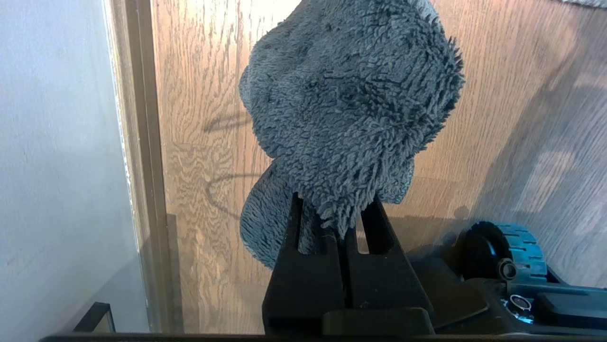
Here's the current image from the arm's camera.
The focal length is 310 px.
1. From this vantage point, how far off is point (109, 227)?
42.7 cm
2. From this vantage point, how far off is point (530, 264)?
44.6 cm
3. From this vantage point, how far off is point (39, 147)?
29.2 cm
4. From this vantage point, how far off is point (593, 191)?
53.8 cm
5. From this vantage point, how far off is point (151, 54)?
44.0 cm
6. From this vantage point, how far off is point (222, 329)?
73.2 cm
